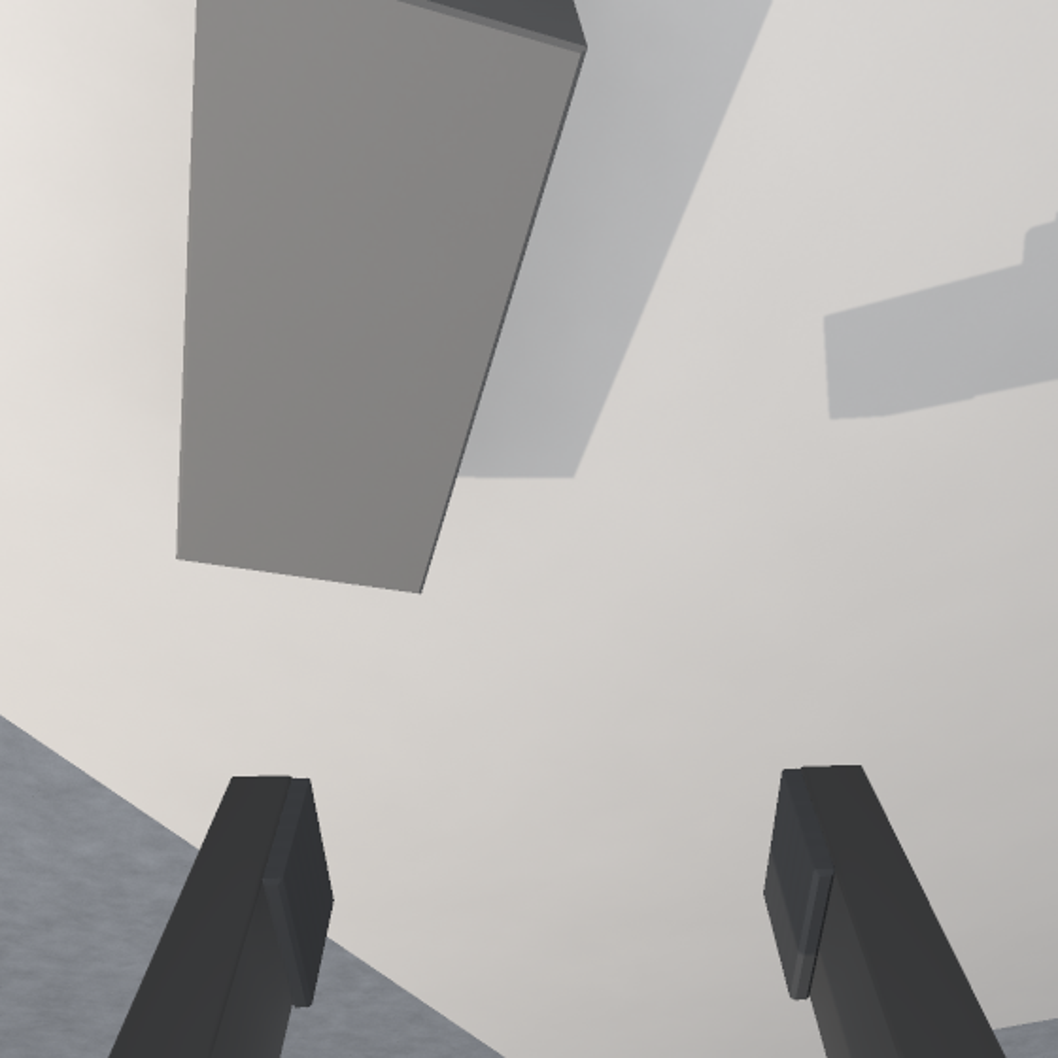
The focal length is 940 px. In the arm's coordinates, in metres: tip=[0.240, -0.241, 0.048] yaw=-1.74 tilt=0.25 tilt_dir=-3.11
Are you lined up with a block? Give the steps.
Block: at (354, 267)
Where the gripper would land: (511, 371)
Offset right in the picture ≈ -0.021 m
Offset up in the picture ≈ 0.042 m
Picture right, in the arm's axes = (cos(yaw), sin(yaw)) = (cos(-1.74), sin(-1.74)) = (-0.168, -0.986)
Picture up, in the arm's axes = (-sin(yaw), cos(yaw)) = (0.986, -0.168)
Move = offset right × picture right + offset up × picture up = -0.021 × (-0.168, -0.986) + 0.042 × (0.986, -0.168) = (0.045, 0.014) m
Target = tip + move = (0.240, -0.241) + (0.045, 0.014) = (0.285, -0.227) m
Length of the move = √(0.045² + 0.014²) = 0.047 m
Lined up (within 0.02 m)? 0.047 ≥ 0.02, so no
